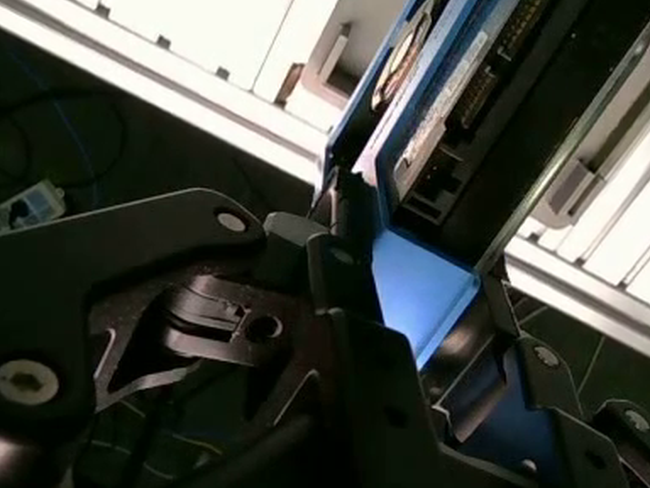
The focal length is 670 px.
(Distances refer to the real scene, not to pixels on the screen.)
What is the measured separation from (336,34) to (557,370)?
33.5 cm

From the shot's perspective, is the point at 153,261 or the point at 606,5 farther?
the point at 606,5

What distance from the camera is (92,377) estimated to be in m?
0.072

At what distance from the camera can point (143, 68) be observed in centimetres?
44.0

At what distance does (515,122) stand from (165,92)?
13.82 inches

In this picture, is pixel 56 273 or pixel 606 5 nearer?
pixel 56 273

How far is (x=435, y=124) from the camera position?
136 millimetres

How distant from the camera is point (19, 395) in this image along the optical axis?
0.216 ft

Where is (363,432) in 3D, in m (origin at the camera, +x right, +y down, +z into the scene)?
(0.004, 0.022, 0.076)

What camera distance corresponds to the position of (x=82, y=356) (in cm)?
7.3

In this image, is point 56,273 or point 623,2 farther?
point 623,2

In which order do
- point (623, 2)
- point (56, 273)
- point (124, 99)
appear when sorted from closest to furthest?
point (56, 273), point (623, 2), point (124, 99)

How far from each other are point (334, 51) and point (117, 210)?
30.7cm

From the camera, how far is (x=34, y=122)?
1332mm

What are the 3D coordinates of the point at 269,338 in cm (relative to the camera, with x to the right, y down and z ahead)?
(-0.9, 1.6, 11.2)

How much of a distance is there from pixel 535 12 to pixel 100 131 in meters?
1.310

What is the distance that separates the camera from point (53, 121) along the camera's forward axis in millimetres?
1329

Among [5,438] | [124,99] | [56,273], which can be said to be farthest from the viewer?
[124,99]

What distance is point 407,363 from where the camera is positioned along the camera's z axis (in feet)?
0.304

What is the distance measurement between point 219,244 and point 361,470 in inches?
1.77

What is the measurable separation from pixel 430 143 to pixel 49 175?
136.9cm

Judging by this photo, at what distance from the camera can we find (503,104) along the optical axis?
0.421ft

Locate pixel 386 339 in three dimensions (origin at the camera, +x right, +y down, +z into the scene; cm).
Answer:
(0.9, 1.4, 9.5)
